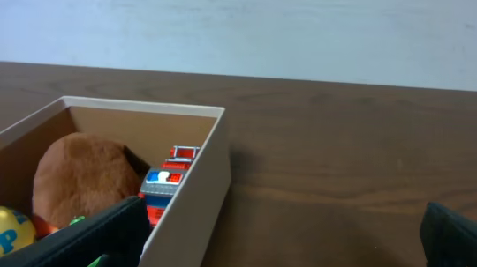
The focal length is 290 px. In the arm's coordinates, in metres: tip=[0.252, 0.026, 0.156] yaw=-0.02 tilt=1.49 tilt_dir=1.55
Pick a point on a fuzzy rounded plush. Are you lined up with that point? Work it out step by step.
Fuzzy rounded plush: pixel (87, 178)
Spot straight below the gripper: below the picture
Offset right in the picture ≈ -0.167 m
Offset up in the picture ≈ 0.120 m
Picture right, in the arm's axes = (cos(yaw), sin(yaw)) = (cos(-0.02), sin(-0.02)) = (1.000, -0.020)
Picture up, in the arm's axes = (-sin(yaw), cos(yaw)) = (0.020, 1.000)
Move = offset right × picture right + offset up × picture up = -0.167 × (1.000, -0.020) + 0.120 × (0.020, 1.000) = (-0.165, 0.123) m
New position = tip + move = (0.252, 0.026) + (-0.165, 0.123) = (0.087, 0.149) m
Distance to move = √((-0.165)² + 0.123²) = 0.206 m
Lined up (within 0.02 m)? 0.206 ≥ 0.02, so no
